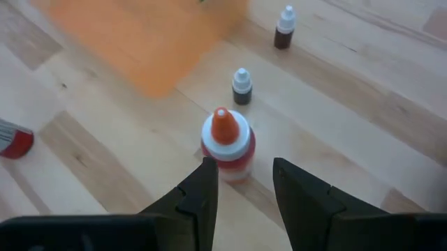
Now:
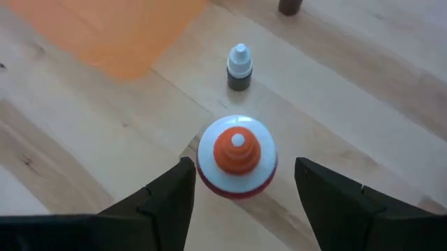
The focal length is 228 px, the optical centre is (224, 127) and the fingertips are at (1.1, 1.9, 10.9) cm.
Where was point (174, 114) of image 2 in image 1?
[191, 123]
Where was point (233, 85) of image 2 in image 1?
[237, 100]
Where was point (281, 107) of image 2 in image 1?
[275, 118]
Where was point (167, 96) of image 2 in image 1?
[185, 109]
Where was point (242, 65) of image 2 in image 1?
[243, 83]
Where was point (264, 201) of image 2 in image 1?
[259, 190]
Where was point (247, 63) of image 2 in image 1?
[247, 82]
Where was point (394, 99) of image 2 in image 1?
[367, 112]
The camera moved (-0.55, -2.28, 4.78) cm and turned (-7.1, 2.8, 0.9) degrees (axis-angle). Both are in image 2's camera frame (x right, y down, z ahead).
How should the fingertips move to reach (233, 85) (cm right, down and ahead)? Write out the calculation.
Same point in image 1: (237, 100)
Lens distortion: small
Corrected for the turn = (237, 100) rotated by (7.1, -2.8, -0.9) degrees = (225, 71)
Parallax in y = 71 - 85 = -14 px
Pixels from centre = 71 - 127 = -56 px
Depth = (focal length * move down - pixels from centre * move ahead) / parallax = (228 * (-2.28) - (-56) * 4.78) / (-14) = (-519.84 - (-267.68)) / (-14) = -252.16 / (-14) = 18.0 cm
Right of the camera = (x - centre x) * depth / focal length = (233 - 224) * 18.0 / 228 = 0.7 cm
Down from the camera = (y - centre y) * depth / focal length = (85 - 127) * 18.0 / 228 = -3.3 cm
Offset = (right, down, depth) - fingertips = (0.7, -3.3, 18.0) - (1.1, 1.9, 10.9) = (-0.4, -5.2, 7.1) cm
Between the fingers? no
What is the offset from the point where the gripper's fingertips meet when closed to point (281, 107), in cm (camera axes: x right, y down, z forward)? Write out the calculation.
Same point in image 1: (275, 118)
Lens distortion: small
Corrected for the turn = (275, 118) rotated by (7.1, -2.8, -0.9) degrees = (264, 89)
Parallax in y = 89 - 107 = -18 px
Pixels from centre = 89 - 127 = -38 px
Depth = (focal length * move down - pixels from centre * move ahead) / parallax = (228 * (-2.28) - (-38) * 4.78) / (-18) = (-519.84 - (-181.64)) / (-18) = -338.2 / (-18) = 18.8 cm
Right of the camera = (x - centre x) * depth / focal length = (281 - 224) * 18.8 / 228 = 4.7 cm
Down from the camera = (y - centre y) * depth / focal length = (107 - 127) * 18.8 / 228 = -1.6 cm
Offset = (right, down, depth) - fingertips = (4.7, -1.6, 18.8) - (1.1, 1.9, 10.9) = (3.6, -3.5, 7.9) cm
Between the fingers? no
